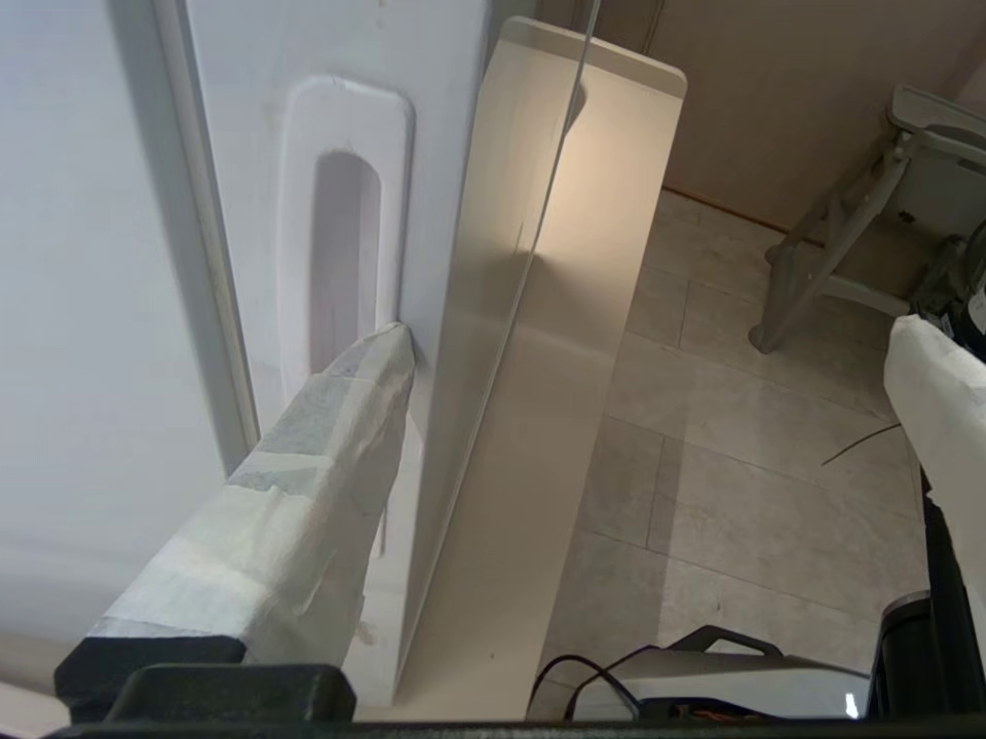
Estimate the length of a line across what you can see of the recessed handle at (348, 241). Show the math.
Real size ~ 2.4 cm
Endpoints: (279, 236), (401, 246)
Size in pixels = sqrt((401 - 279)**2 + (246 - 236)**2) = 122 px
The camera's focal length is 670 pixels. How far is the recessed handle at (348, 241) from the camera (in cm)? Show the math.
Distance from the camera = focal length * real size / size in pixels = 670 * 2.4 / 122 = 13.2 cm
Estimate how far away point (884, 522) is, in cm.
155.3
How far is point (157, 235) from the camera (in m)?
0.128
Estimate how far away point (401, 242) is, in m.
0.126
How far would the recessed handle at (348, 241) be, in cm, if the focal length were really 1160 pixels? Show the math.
Distance from the camera = focal length * real size / size in pixels = 1160 * 2.4 / 122 = 22.8 cm
